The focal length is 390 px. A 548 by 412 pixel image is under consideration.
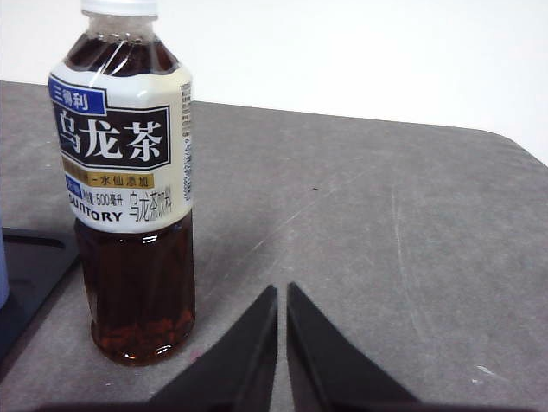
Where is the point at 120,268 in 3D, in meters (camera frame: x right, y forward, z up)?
(-0.078, 0.201, -0.032)

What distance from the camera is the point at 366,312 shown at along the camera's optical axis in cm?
29.5

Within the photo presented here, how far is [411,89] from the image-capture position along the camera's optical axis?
0.664 metres

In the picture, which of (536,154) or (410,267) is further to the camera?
(536,154)

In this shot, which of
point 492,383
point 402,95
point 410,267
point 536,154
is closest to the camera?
point 492,383

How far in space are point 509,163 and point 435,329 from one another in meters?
0.425

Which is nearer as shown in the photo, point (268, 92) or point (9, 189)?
point (9, 189)

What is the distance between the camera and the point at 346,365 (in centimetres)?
7.6

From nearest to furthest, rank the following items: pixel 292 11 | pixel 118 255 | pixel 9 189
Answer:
pixel 118 255 < pixel 9 189 < pixel 292 11

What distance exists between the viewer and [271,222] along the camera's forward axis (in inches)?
15.23

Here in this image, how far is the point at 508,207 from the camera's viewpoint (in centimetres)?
46.8

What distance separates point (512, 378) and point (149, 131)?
27.1cm

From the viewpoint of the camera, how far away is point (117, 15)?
157mm

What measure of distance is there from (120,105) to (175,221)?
0.209ft

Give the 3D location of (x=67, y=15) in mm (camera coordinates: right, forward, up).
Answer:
(-325, 620, 301)

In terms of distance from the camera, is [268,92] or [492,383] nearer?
[492,383]

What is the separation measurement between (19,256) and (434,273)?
34.0cm

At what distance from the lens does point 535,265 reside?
370mm

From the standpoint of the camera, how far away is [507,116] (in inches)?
26.77

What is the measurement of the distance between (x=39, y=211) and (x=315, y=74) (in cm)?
46.8

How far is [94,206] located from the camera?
0.181 metres

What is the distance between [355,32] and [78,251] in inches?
20.60

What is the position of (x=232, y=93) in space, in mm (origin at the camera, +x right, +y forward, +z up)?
(-71, 679, 197)
